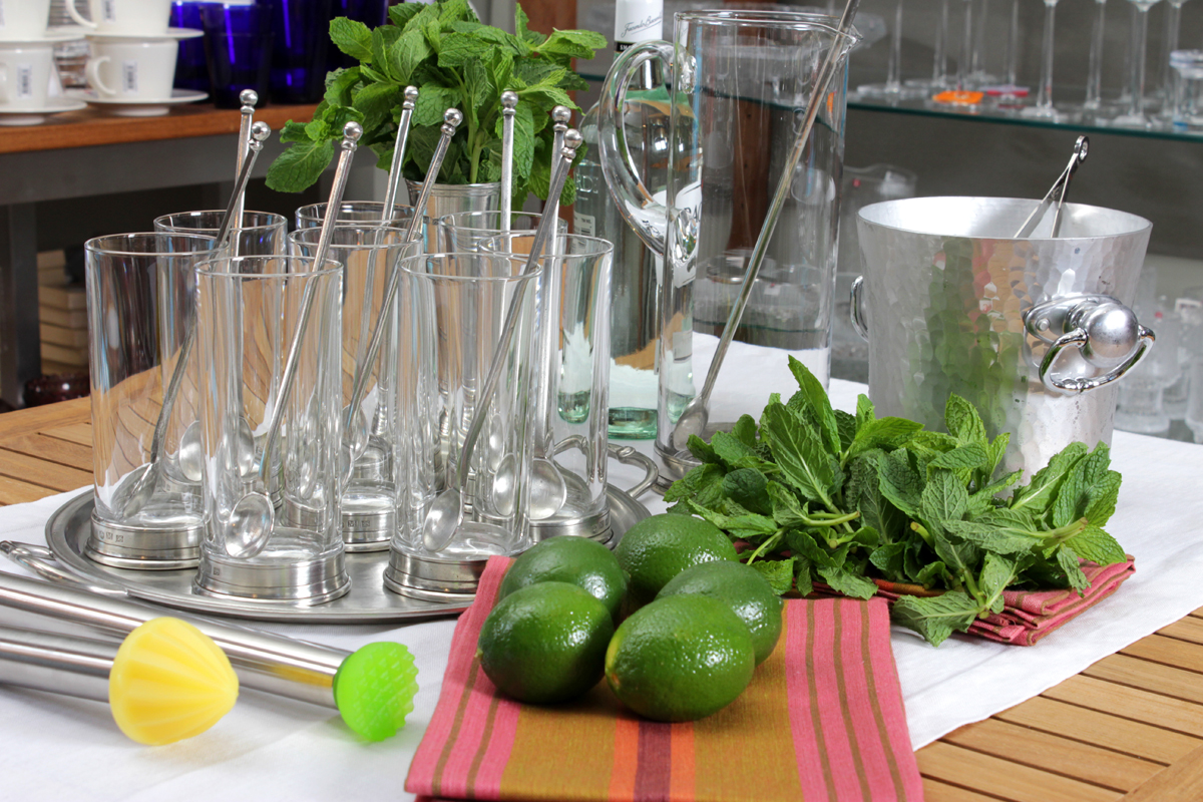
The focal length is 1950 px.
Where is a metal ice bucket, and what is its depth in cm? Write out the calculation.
Location: (1000, 318)
Endpoints: (856, 279), (1143, 354)
Size in the image = √((1143 - 856)² + (354 - 279)²) = 297 px
Physical size ≈ 15.9 cm
Depth = focal length · physical size / size in the image = 1950 · 15.9 / 297 = 104.4 cm
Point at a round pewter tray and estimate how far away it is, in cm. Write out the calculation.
Location: (339, 610)
Endpoints: (55, 556), (643, 518)
Size in the image = √((643 - 55)² + (556 - 518)²) = 589 px
Physical size ≈ 29.2 cm
Depth = focal length · physical size / size in the image = 1950 · 29.2 / 589 = 96.7 cm
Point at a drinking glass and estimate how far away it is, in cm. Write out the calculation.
Location: (249, 405)
Endpoints: (266, 257), (278, 600)
Size in the image = √((278 - 266)² + (600 - 257)²) = 343 px
Physical size ≈ 16.3 cm
Depth = focal length · physical size / size in the image = 1950 · 16.3 / 343 = 92.7 cm
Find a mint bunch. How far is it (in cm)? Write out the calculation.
Location: (898, 505)
Endpoints: (679, 480), (1123, 552)
Size in the image = √((1123 - 679)² + (552 - 480)²) = 450 px
Physical size ≈ 22.6 cm
Depth = focal length · physical size / size in the image = 1950 · 22.6 / 450 = 97.9 cm
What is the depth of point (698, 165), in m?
1.126
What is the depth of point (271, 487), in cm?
92.3
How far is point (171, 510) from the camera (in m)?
0.998
